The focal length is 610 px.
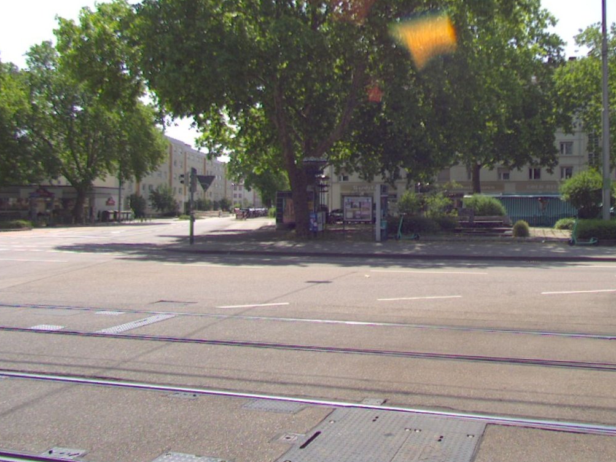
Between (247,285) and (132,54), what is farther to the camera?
(132,54)

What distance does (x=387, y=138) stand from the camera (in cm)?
3552

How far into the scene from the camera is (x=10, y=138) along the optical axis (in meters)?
69.8

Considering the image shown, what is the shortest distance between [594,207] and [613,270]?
27088 mm

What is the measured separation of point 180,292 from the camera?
442 inches

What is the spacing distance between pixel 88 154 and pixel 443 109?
47796 mm

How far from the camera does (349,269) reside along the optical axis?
16.0 metres

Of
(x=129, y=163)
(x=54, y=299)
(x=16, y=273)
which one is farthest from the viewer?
(x=129, y=163)

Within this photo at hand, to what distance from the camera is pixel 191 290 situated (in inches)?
447

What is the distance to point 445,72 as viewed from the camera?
87.4 ft

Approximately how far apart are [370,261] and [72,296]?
9.74 meters

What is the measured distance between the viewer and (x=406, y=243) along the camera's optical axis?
2420cm

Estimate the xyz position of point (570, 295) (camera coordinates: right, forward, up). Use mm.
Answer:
(4409, 9892, -1061)

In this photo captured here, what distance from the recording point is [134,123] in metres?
70.4

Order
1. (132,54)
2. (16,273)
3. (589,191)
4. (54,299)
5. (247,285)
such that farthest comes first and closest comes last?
(589,191)
(132,54)
(16,273)
(247,285)
(54,299)

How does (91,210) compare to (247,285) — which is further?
(91,210)

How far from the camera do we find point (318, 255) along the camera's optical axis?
70.5 ft

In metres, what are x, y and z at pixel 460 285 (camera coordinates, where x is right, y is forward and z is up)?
(2.92, 11.51, -1.02)

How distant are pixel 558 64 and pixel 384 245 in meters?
41.4

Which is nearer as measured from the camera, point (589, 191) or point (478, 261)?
point (478, 261)

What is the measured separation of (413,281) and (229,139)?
42.1 m

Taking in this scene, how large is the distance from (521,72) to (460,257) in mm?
36837

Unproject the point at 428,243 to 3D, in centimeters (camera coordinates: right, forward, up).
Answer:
(482, 2402, -51)
